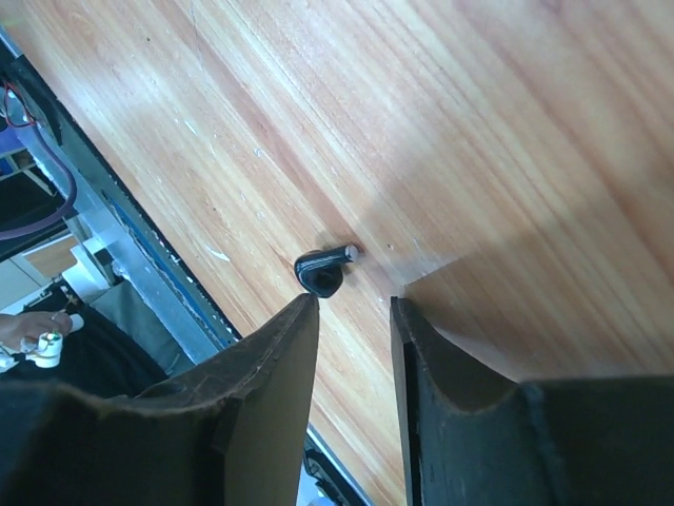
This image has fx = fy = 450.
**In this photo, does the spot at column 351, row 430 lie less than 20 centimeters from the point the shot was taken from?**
Nope.

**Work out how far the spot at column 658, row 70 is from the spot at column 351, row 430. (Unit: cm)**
The distance from the spot at column 658, row 70 to the spot at column 351, row 430 is 28.7 centimeters.

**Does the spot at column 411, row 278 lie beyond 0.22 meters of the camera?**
Nope.

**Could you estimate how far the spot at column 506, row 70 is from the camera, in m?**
Seen from the camera, the spot at column 506, row 70 lies at a depth of 0.074 meters.

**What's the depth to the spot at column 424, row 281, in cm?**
The spot at column 424, row 281 has a depth from the camera of 13.1 centimeters.

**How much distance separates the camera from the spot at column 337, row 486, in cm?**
The distance between the lens and the spot at column 337, row 486 is 45.1 centimeters.

